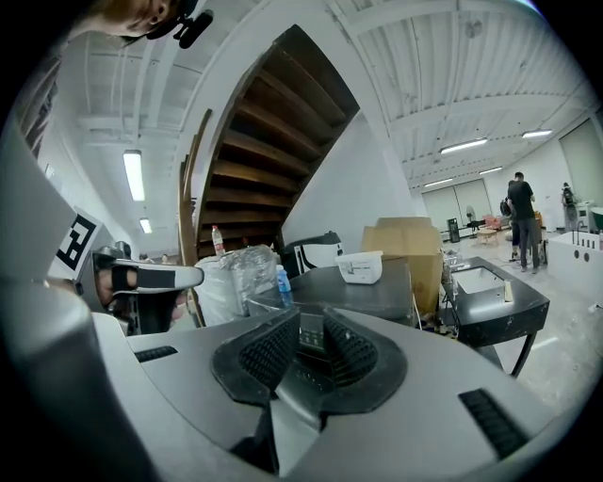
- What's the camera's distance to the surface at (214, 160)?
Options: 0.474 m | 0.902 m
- 0.902 m
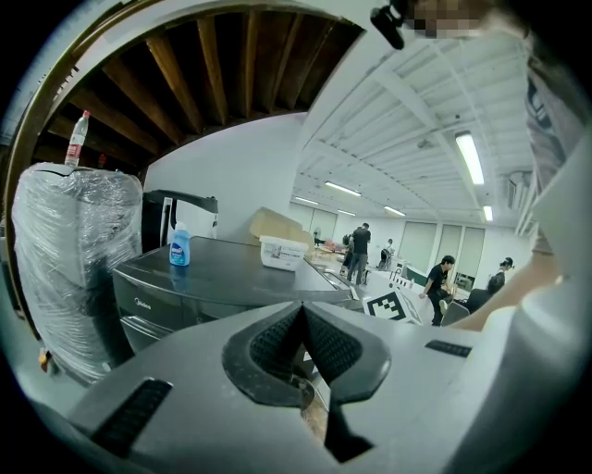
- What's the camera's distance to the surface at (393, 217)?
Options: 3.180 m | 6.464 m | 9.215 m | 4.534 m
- 4.534 m
